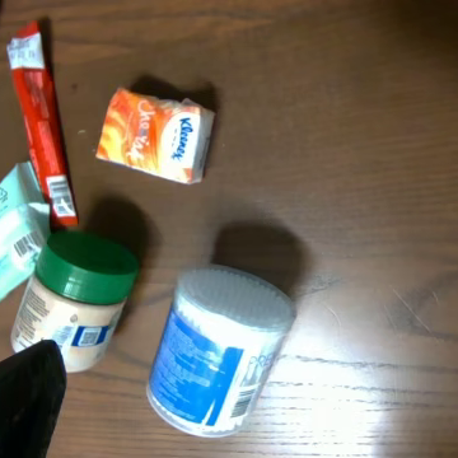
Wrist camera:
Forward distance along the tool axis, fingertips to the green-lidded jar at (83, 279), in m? About 0.156 m.
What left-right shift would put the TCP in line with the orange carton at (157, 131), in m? 0.074 m left.
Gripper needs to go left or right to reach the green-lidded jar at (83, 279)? Left.
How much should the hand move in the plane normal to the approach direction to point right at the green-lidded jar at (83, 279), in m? 0.120 m left / 0.070 m down.
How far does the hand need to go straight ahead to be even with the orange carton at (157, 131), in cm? About 20.3 cm.
